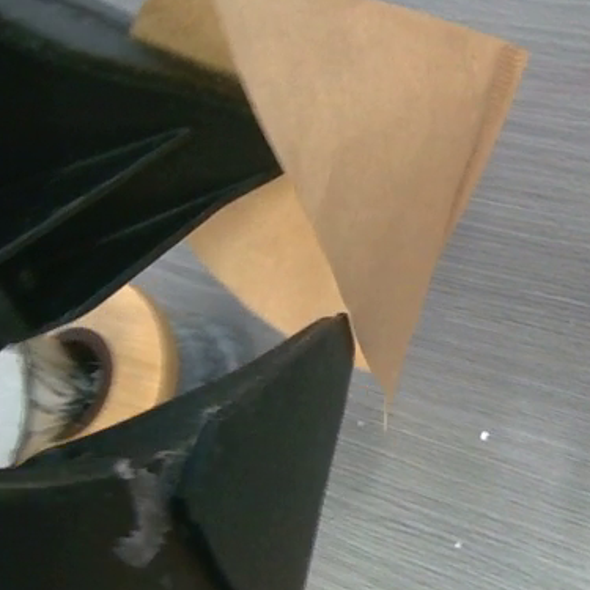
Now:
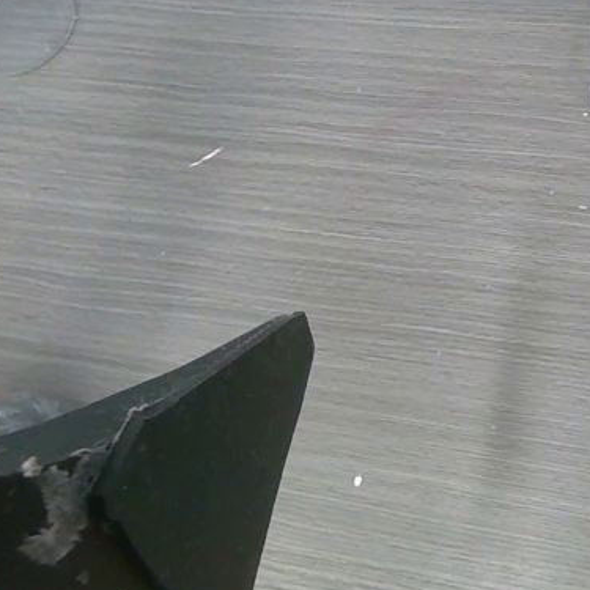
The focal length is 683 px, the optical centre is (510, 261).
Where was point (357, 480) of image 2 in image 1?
[484, 435]
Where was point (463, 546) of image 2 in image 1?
[579, 512]
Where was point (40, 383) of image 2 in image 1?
[211, 311]
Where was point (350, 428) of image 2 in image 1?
[481, 386]
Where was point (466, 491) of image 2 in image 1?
[587, 460]
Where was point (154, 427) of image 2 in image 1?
on the gripper
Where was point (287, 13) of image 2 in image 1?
out of view
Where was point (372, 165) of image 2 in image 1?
[522, 137]
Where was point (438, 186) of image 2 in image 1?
[585, 162]
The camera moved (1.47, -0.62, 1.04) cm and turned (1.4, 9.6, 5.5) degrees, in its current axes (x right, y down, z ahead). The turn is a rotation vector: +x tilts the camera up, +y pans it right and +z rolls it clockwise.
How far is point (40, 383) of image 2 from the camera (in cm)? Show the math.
Match in image 1: (211, 311)
Lens distortion: too large to triangulate
Depth: about 42.3 cm
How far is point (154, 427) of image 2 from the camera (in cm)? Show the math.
Match in image 1: it moves with the camera, so can't triangulate
Depth: about 8.7 cm
